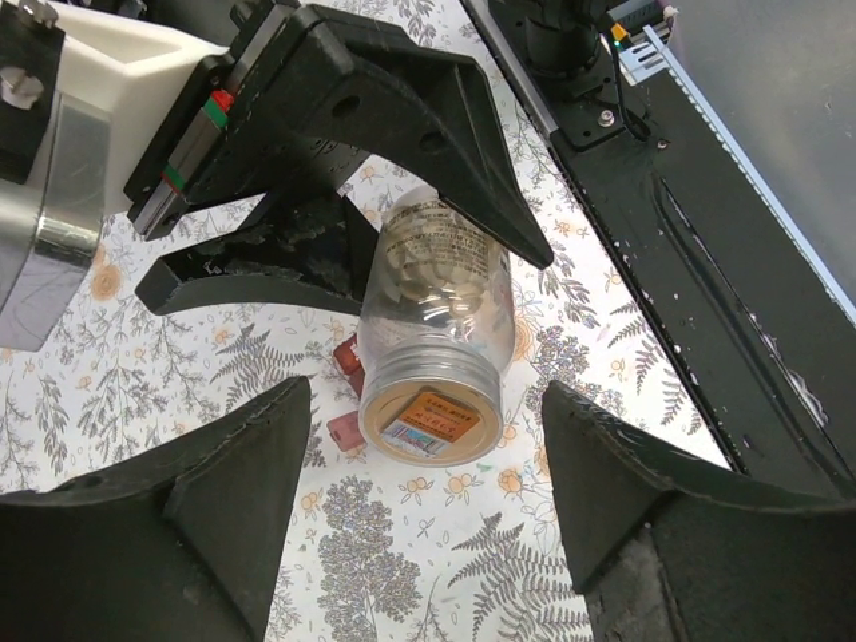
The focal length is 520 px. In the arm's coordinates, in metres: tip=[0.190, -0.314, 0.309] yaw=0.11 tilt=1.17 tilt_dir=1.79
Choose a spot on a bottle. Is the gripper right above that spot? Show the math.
Bottle: at (435, 331)
Spot straight below the gripper: (423, 393)
Offset right in the image: about 0.005 m
Offset up in the image: about 0.017 m
Image right, in the arm's axes = (cos(yaw), sin(yaw)) = (cos(0.11), sin(0.11)) = (0.994, 0.110)
Image up, in the arm's axes = (-sin(yaw), cos(yaw)) = (-0.110, 0.994)
Move = offset right * image right + offset up * image up = 0.005 * (0.994, 0.110) + 0.017 * (-0.110, 0.994) = (0.003, 0.017) m
New position = tip + move = (0.190, -0.314) + (0.003, 0.017) = (0.193, -0.297) m
Length of the move = sqrt(0.003^2 + 0.017^2) = 0.017 m
Lined up (within 0.02 m)? 0.017 < 0.02, so yes
